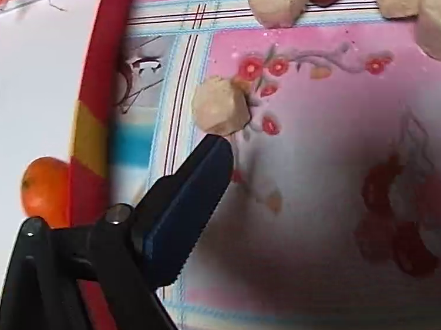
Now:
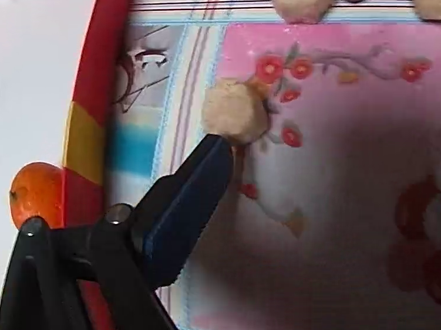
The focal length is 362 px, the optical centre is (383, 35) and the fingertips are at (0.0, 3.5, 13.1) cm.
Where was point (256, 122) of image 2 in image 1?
[239, 114]
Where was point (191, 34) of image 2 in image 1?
[182, 42]
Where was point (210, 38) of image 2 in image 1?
[199, 45]
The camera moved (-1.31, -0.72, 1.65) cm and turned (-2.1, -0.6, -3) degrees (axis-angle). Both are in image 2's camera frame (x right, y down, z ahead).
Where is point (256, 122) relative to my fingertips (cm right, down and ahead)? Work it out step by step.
In image 1: (239, 114)
Lens distortion: large, but it mostly cancels out here
With the camera's turn undone = (239, 114) rotated by (2.1, 0.6, 3) degrees = (241, 92)
Shift in y = 92 - 122 = -30 px
Pixels from centre = 92 - 35 = 57 px
Depth = (focal length · move down - pixels from centre · move ahead) / shift = (362 · (-0.72) - 57 · 1.65) / (-30) = (-260.64 - 94.05) / (-30) = -354.69 / (-30) = 11.8 cm
Right of the camera ≈ -4.4 cm
Down from the camera ≈ 3.0 cm
From the fingertips = (right, down, depth) - fingertips = (-4.4, 3.0, 11.8) - (0.0, 3.5, 13.1) = (-4.4, -0.5, -1.3) cm
Would closing now pinch that exact spot? maybe
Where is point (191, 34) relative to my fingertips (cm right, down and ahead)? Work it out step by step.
In image 1: (182, 42)
Lens distortion: large, but it mostly cancels out here
With the camera's turn undone = (182, 42) rotated by (2.1, 0.6, 3) degrees = (187, 18)
Shift in y = 18 - 34 = -16 px
Pixels from centre = 18 - 35 = -17 px
Depth = (focal length · move down - pixels from centre · move ahead) / shift = (362 · (-0.72) - (-17) · 1.65) / (-16) = (-260.64 - (-28.05)) / (-16) = -232.59 / (-16) = 14.5 cm
Right of the camera ≈ -8.5 cm
Down from the camera ≈ -0.1 cm
From the fingertips = (right, down, depth) - fingertips = (-8.5, -0.1, 14.5) - (0.0, 3.5, 13.1) = (-8.5, -3.6, 1.4) cm
Would closing now pinch that exact spot? no
